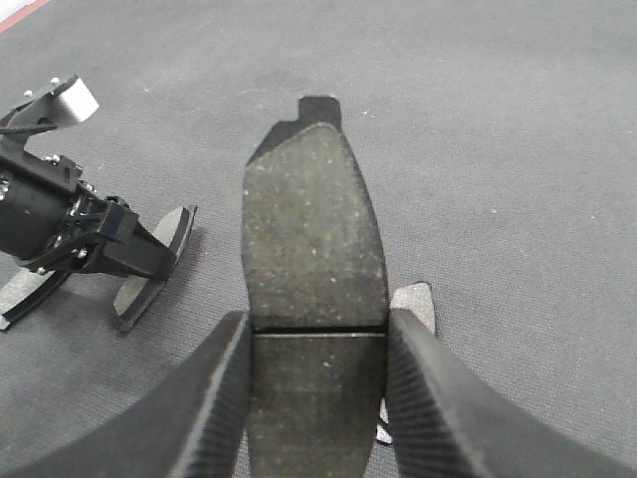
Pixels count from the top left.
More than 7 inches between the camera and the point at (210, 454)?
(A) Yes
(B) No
B
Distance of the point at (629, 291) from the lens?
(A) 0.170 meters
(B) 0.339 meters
B
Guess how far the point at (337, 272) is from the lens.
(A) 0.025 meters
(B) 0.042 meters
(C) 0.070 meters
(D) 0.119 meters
D
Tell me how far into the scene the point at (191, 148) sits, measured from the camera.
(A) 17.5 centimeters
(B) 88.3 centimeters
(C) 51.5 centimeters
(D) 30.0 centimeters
C
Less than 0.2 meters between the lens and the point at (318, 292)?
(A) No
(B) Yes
B
